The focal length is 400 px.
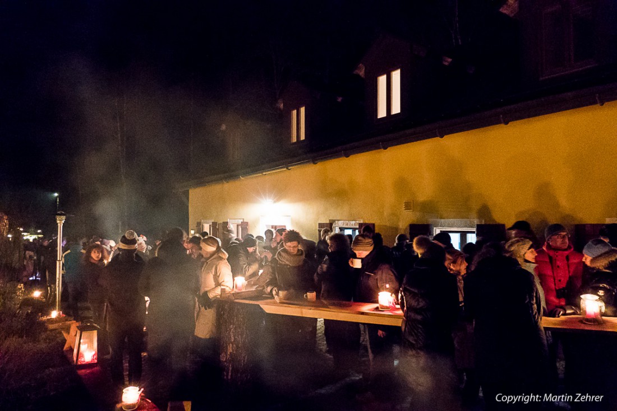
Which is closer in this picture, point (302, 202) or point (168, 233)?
point (168, 233)

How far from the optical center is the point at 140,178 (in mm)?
28594

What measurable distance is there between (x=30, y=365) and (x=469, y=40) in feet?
47.2

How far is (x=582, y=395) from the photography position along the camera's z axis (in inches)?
167

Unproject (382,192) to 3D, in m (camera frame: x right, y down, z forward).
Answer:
(1.82, -0.32, 9.71)

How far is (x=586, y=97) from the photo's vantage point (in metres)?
5.96

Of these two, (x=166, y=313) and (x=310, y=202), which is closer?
(x=166, y=313)

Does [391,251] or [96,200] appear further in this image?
[96,200]

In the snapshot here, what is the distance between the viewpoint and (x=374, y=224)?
9766 mm

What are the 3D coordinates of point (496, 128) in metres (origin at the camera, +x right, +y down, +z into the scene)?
(3.55, -1.45, 7.46)

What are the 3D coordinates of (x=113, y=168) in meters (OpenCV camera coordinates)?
(-14.71, -2.81, 29.78)

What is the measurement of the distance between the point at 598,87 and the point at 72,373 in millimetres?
8628

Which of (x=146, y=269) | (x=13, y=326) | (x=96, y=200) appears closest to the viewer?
(x=146, y=269)

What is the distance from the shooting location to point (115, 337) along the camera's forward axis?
16.7ft

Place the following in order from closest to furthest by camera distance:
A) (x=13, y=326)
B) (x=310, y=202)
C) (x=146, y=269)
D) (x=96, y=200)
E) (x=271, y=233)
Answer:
(x=146, y=269)
(x=13, y=326)
(x=271, y=233)
(x=310, y=202)
(x=96, y=200)

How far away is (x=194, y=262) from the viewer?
18.1 ft

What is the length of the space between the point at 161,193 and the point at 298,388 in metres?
25.1

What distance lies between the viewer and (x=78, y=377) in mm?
5508

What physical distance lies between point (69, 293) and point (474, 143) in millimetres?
9286

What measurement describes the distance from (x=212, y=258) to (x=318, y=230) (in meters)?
6.31

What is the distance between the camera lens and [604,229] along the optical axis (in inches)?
216

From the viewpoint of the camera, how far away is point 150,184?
28.1 m

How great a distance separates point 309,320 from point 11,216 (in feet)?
24.5
